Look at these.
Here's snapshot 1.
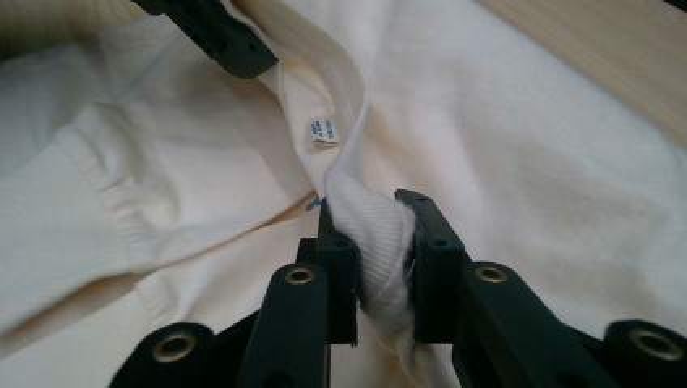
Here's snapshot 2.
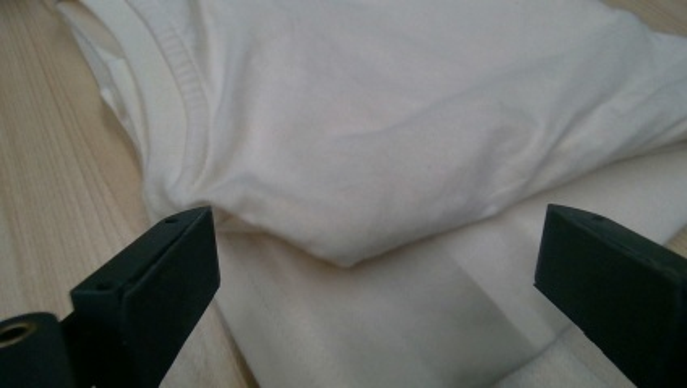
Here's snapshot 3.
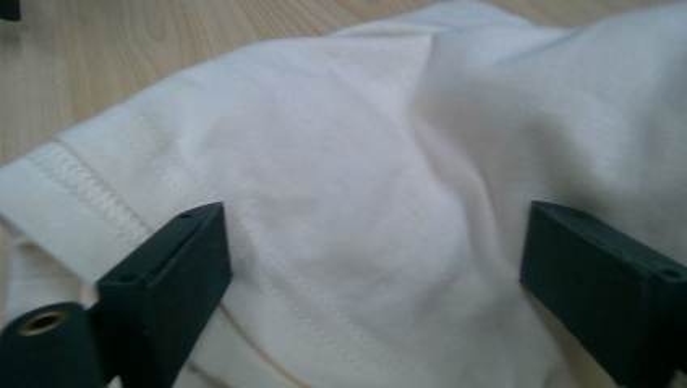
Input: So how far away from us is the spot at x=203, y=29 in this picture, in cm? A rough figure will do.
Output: Close to 19 cm.
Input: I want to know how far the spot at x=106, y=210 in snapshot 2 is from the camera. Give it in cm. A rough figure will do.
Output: Looks like 13 cm.
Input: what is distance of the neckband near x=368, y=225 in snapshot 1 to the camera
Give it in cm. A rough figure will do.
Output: Maybe 8 cm.
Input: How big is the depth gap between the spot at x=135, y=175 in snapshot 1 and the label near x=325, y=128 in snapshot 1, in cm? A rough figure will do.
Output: Roughly 2 cm farther from the camera.
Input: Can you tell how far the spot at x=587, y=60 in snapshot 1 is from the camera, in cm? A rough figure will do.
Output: It's roughly 25 cm from the lens.
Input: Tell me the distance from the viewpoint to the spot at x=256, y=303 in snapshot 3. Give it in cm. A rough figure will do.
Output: Maybe 10 cm.
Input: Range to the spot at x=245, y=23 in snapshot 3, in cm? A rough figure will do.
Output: 20 cm from the camera.
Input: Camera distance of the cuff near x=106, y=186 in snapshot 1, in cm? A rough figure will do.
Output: 15 cm, roughly.
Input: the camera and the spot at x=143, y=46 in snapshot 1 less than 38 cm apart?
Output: yes
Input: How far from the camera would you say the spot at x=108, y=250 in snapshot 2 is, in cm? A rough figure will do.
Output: About 12 cm from the camera.
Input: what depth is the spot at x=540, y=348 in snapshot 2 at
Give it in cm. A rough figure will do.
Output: Maybe 11 cm.
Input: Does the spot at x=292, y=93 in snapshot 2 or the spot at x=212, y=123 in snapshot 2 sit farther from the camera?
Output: It's the spot at x=292, y=93 in snapshot 2.
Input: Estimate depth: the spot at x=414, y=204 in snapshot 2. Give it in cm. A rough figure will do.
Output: I'd say 12 cm.
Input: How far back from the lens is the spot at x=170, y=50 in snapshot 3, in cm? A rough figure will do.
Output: I'd estimate 18 cm.
